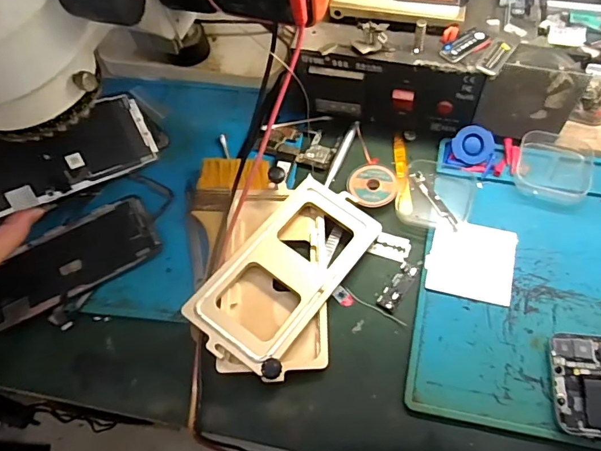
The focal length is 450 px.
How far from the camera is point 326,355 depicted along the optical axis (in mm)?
336

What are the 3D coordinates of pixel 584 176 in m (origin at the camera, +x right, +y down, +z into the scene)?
(0.256, -0.045, 0.379)

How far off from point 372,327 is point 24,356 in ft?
0.870

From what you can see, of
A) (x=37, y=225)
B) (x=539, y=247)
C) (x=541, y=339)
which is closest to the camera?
(x=541, y=339)

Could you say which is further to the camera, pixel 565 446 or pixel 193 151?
pixel 193 151

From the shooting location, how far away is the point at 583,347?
0.305m

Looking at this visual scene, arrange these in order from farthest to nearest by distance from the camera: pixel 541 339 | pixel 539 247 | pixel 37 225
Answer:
pixel 37 225, pixel 539 247, pixel 541 339

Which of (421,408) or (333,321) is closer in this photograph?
(421,408)

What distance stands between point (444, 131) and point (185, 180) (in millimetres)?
246

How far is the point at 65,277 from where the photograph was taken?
1.294 ft

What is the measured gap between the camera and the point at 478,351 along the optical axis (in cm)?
32.3

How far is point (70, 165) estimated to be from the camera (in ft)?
1.352

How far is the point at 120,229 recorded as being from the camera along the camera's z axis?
408mm

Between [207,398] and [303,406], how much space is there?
0.226 feet

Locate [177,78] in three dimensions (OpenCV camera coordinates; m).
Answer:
(-0.127, -0.155, 0.502)

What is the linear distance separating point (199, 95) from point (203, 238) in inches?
6.66

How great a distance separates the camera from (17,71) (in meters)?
0.276

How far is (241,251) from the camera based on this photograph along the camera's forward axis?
1.207 feet

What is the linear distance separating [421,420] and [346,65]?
0.287m

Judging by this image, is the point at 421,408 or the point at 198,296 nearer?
the point at 421,408

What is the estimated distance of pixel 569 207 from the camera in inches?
14.26

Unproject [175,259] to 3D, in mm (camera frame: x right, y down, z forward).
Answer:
(-102, 29, 395)

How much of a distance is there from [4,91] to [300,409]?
269 mm
